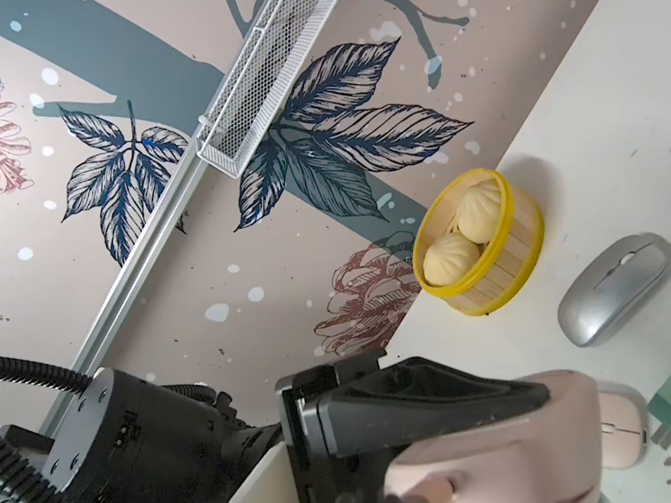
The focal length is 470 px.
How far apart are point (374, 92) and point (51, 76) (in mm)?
396

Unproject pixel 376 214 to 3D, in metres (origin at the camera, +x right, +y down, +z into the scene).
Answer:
(0.066, -0.053, 0.726)

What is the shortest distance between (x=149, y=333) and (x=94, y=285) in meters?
0.10

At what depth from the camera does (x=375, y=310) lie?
0.78m

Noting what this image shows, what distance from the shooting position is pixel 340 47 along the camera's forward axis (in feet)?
2.09

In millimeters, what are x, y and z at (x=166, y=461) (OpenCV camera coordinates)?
(-74, 87, 218)

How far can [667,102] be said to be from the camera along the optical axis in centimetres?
46.7

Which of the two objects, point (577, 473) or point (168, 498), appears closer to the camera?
point (577, 473)

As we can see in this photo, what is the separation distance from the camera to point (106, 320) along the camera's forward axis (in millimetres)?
661

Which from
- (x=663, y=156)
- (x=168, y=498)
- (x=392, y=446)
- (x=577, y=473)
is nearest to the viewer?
(x=577, y=473)

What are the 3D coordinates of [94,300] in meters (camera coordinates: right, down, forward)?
(-0.326, 0.062, 0.674)

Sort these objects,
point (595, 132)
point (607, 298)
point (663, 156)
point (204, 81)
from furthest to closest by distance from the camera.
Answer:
1. point (204, 81)
2. point (595, 132)
3. point (663, 156)
4. point (607, 298)

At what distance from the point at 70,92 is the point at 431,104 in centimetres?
46.6

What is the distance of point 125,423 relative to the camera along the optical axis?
210 millimetres

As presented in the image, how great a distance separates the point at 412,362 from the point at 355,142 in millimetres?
501

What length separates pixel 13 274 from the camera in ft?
2.10

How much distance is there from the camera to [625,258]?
412 mm

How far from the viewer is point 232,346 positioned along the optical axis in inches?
29.40

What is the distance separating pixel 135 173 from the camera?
0.63 meters

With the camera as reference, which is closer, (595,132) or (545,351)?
(545,351)

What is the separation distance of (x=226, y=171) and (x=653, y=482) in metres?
0.48

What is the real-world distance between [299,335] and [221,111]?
347mm

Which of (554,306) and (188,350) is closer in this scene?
(554,306)
